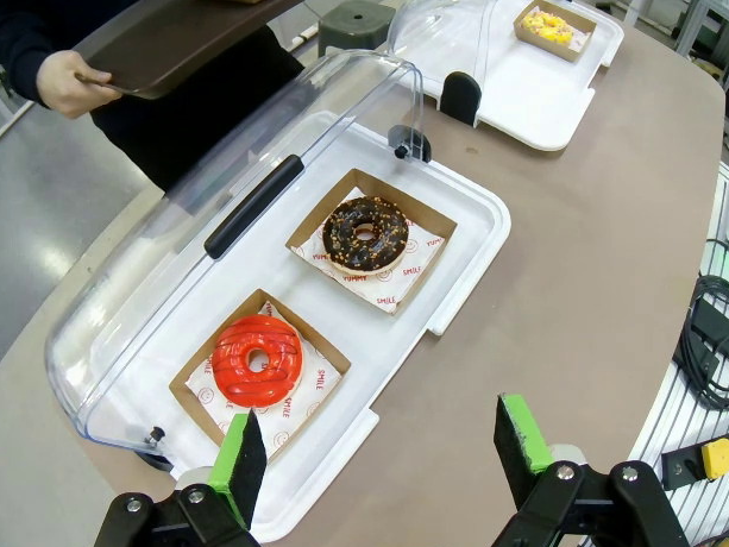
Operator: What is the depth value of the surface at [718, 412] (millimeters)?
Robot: About 503 millimeters.
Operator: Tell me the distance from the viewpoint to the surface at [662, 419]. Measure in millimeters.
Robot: About 518 millimeters.
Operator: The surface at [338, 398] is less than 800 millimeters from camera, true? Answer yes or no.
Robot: Yes.
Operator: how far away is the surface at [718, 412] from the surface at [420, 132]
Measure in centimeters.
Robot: About 64.2 centimeters.
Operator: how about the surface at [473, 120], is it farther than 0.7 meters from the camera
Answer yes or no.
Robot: No.
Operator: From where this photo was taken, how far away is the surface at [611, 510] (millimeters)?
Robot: About 84 millimeters.
